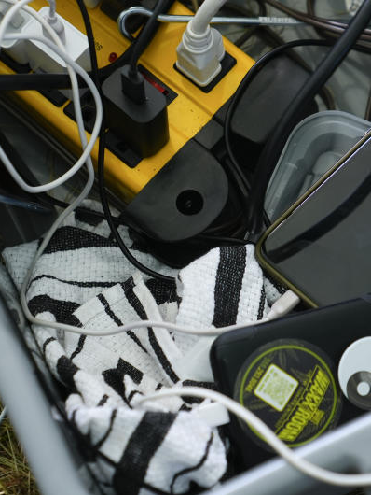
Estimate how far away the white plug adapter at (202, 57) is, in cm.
59.9
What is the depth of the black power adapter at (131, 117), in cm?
55.6
